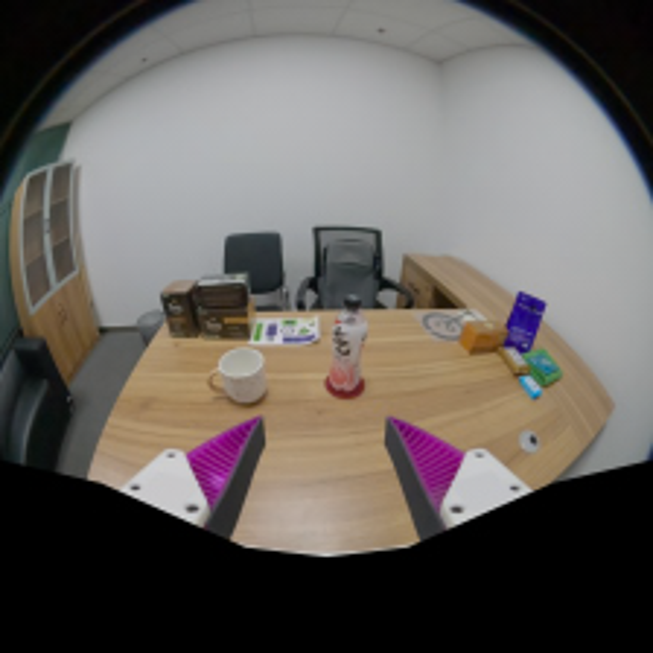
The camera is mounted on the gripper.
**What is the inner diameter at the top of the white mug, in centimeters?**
8.1

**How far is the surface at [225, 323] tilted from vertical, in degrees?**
2

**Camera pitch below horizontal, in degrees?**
32

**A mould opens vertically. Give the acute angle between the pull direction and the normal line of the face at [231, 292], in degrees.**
89

